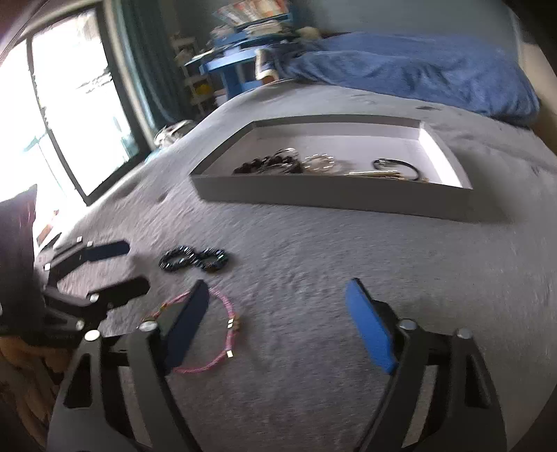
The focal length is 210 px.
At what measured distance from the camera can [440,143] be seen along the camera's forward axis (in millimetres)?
192

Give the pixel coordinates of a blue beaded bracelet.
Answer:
(196, 258)

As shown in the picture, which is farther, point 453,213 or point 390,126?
point 390,126

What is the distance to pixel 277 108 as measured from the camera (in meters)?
0.534

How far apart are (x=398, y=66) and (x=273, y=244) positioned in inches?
36.96

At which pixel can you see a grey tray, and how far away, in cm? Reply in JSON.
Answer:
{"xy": [330, 200], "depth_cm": 18.7}

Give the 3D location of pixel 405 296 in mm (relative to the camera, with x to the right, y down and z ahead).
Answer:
(85, 45, 117)

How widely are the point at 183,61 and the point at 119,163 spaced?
1167 mm

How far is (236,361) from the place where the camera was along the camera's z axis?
0.359 feet

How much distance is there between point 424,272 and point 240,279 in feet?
0.449

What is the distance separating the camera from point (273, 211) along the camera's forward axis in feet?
0.680

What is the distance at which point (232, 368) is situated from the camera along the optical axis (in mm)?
106

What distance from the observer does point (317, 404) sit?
8.2cm

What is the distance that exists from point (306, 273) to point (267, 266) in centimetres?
3.0

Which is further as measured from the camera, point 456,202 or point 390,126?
point 390,126

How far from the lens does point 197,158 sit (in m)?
0.355

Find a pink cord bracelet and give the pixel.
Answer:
(228, 302)

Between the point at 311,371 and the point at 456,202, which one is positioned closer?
the point at 311,371

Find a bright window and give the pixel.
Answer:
(69, 104)

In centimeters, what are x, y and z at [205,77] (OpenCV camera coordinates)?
(-72.3, -154.9, 170.5)

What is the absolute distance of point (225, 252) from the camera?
178mm
